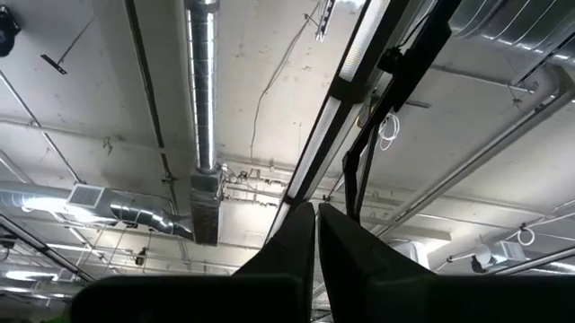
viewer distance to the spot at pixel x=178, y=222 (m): 3.59
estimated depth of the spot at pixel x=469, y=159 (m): 2.58
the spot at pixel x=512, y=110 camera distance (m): 2.21
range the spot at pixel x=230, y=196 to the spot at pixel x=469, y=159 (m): 2.46
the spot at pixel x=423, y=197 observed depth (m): 3.12
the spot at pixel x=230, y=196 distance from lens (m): 3.38
